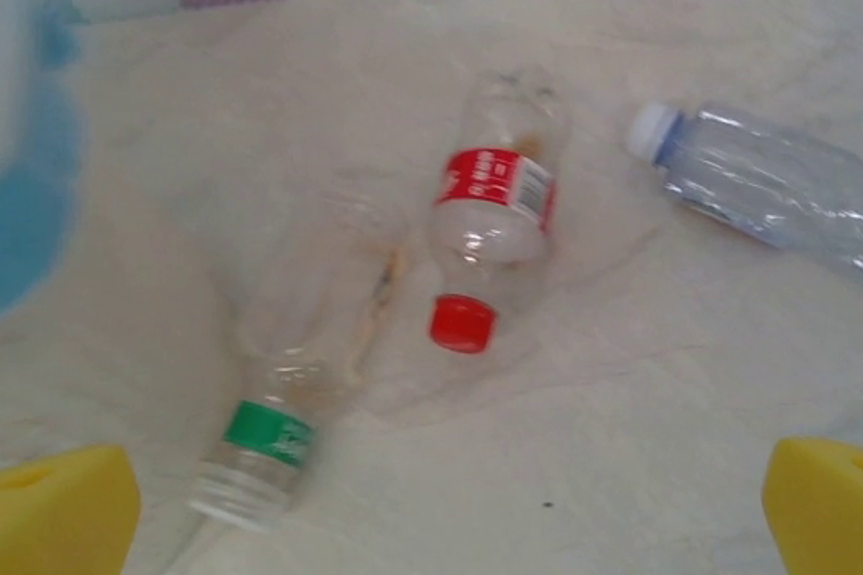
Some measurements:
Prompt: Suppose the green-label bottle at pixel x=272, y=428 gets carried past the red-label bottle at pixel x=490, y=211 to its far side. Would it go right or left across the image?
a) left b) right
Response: b

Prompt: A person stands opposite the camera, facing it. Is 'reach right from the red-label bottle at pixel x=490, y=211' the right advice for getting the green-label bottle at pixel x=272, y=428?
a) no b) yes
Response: b

